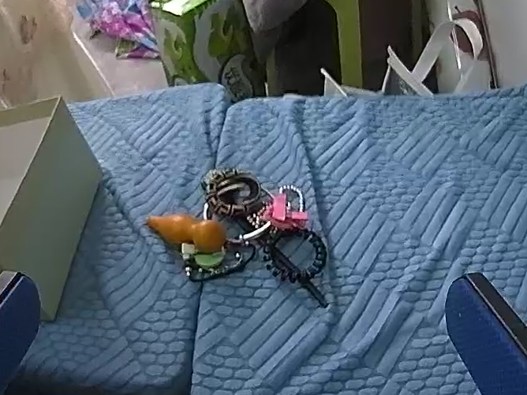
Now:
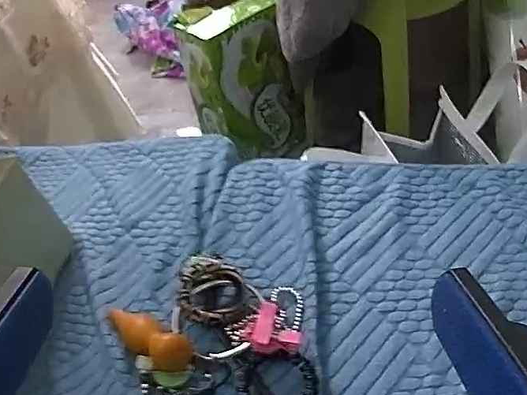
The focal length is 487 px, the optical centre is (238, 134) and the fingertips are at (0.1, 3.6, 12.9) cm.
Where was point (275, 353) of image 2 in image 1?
[290, 230]
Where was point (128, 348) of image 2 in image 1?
[170, 243]
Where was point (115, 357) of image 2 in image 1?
[158, 252]
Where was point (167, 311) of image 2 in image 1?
[197, 211]
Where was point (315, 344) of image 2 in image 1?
[318, 222]
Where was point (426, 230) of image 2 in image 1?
[390, 142]
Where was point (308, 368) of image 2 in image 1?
[316, 239]
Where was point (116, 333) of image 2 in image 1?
[156, 234]
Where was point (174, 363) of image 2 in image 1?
[213, 245]
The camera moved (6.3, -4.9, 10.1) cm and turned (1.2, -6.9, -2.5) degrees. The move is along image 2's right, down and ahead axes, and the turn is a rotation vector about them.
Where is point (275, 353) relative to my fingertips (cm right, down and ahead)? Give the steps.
In image 1: (290, 230)
Lens distortion: too large to triangulate
Depth ≈ 29.1 cm
Right of the camera ≈ 2.4 cm
Down from the camera ≈ 14.1 cm
Offset = (right, down, depth) - fingertips = (2.4, 14.1, 29.1) - (0.1, 3.6, 12.9) = (2.3, 10.5, 16.2) cm
Between the fingers? no
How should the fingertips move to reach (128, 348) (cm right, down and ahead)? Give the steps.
In image 1: (170, 243)
Lens distortion: too large to triangulate
Depth ≈ 31.2 cm
Right of the camera ≈ -7.7 cm
Down from the camera ≈ 15.1 cm
Offset = (right, down, depth) - fingertips = (-7.7, 15.1, 31.2) - (0.1, 3.6, 12.9) = (-7.8, 11.5, 18.3) cm
Between the fingers? no
